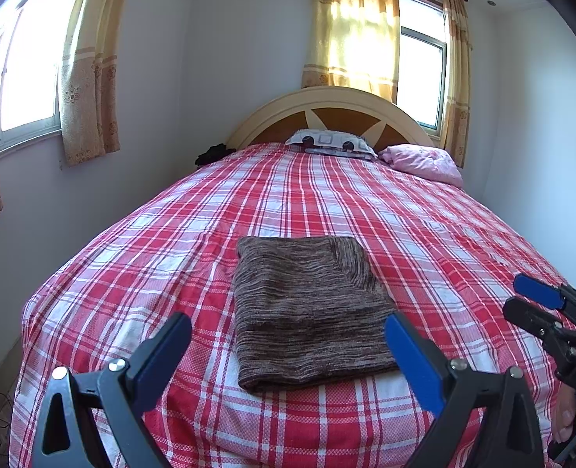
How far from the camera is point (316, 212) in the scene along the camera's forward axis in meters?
0.64

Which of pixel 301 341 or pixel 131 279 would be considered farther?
pixel 131 279

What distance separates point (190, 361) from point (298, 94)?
198.3 centimetres

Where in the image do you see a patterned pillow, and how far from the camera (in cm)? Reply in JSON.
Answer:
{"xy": [331, 141], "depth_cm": 156.2}

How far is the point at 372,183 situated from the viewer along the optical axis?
102.4cm

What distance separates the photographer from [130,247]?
1.372 feet

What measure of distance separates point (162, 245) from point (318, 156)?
1.26m

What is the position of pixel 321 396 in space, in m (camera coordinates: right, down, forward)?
(0.035, 0.170, 0.208)

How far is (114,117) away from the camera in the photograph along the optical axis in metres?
1.00

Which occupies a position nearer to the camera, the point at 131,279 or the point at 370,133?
the point at 131,279

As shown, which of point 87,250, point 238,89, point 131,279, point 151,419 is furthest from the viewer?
point 238,89

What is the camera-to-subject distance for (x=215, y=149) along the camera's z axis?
6.073 ft

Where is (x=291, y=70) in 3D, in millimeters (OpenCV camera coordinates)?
(30, -1394, 1697)

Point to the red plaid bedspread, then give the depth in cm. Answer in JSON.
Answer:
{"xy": [333, 199], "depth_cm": 74.0}

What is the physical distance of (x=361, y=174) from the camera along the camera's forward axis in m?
1.19

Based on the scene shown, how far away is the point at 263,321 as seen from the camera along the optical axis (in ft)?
0.83

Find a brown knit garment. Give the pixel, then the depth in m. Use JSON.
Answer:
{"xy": [305, 312], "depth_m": 0.276}

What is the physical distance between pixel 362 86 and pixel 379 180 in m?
1.15

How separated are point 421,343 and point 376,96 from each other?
2.08m

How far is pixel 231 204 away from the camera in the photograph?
2.129 feet

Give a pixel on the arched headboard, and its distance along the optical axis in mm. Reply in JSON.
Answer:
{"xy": [329, 106], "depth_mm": 1741}
